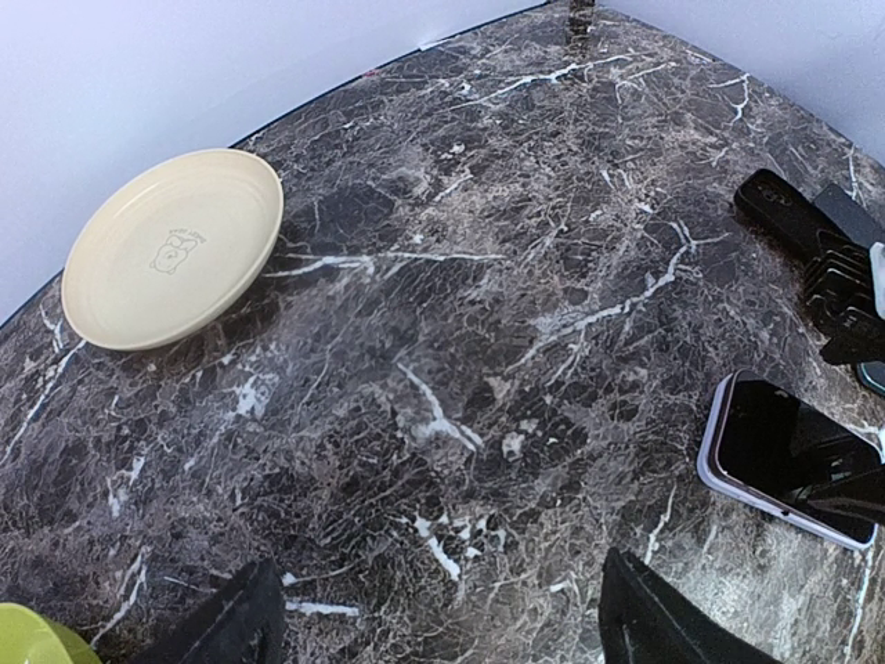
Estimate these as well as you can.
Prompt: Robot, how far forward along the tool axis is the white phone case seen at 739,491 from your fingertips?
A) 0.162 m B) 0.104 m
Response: B) 0.104 m

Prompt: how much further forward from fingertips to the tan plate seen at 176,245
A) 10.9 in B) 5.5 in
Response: A) 10.9 in

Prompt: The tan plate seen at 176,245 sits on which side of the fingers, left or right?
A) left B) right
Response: A) left

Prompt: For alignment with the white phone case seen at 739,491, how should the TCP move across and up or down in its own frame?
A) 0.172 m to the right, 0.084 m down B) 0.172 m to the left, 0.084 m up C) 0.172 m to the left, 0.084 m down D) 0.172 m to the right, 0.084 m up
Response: A) 0.172 m to the right, 0.084 m down

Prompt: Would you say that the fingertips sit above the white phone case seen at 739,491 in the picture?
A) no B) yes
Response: A) no

